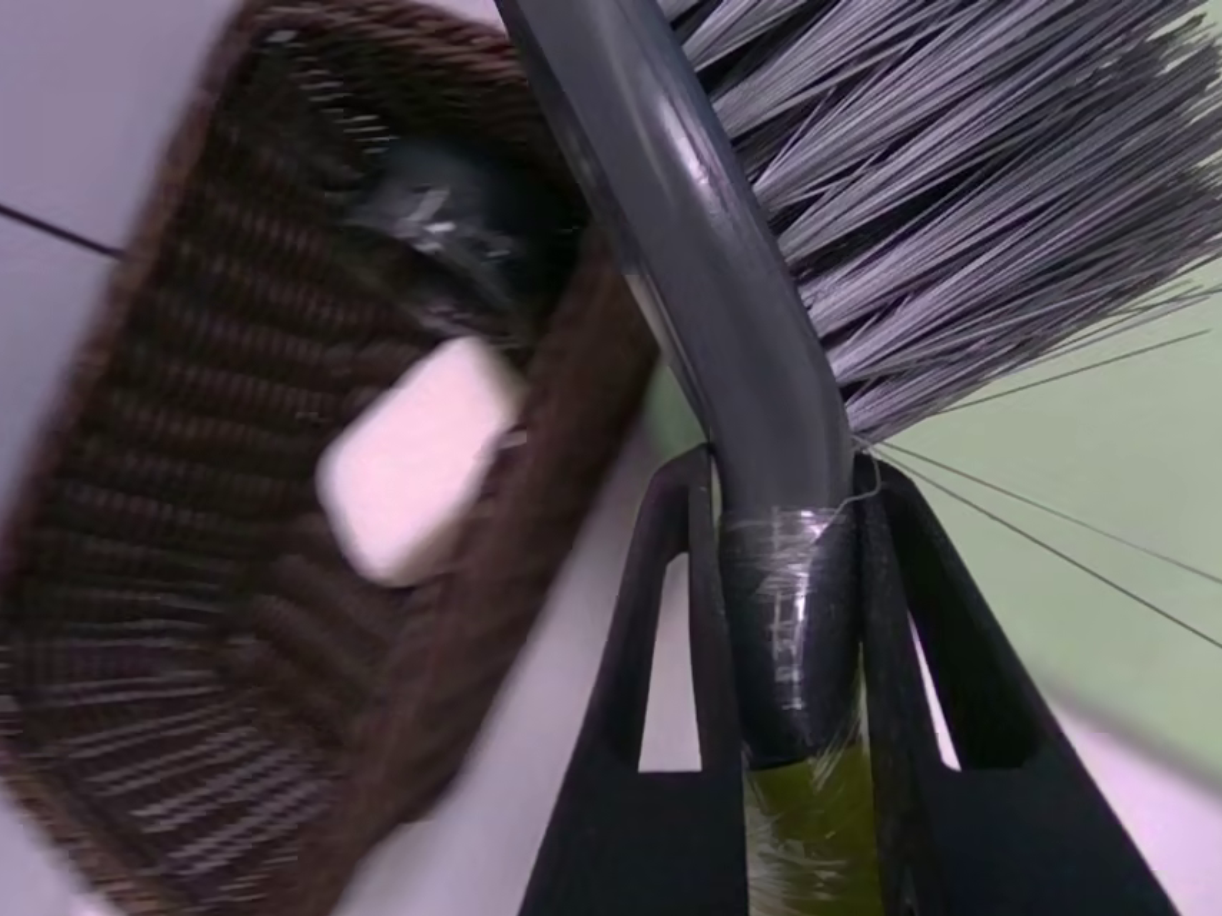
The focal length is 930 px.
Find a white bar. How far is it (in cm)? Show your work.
Position in the image: (417, 458)
Edges: (340, 545), (511, 383)
Apparent size = sqrt((511 - 340)^2 + (545 - 383)^2) = 236 px
Actual size ≈ 9.1 cm
Distance = focal length * actual size / apparent size = 930 * 9.1 / 236 = 35.9 cm
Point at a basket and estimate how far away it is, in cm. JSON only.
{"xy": [209, 689], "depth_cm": 38.5}
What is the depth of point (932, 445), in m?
0.302
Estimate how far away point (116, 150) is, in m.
0.314
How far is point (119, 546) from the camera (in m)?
0.357
